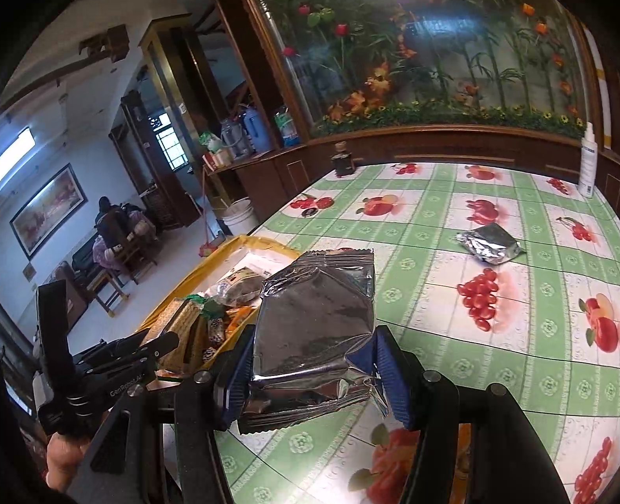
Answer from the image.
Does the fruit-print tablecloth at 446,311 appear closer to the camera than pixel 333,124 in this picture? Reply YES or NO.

YES

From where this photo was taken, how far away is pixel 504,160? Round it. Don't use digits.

Eighty-three centimetres

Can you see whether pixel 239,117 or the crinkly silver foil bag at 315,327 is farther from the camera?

Pixel 239,117

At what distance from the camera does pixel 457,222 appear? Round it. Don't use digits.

Thirty-four centimetres

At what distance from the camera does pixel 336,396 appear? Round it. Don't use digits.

Nine centimetres

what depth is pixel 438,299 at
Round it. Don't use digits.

Twenty-five centimetres

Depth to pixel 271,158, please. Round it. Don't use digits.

One hundred forty-eight centimetres

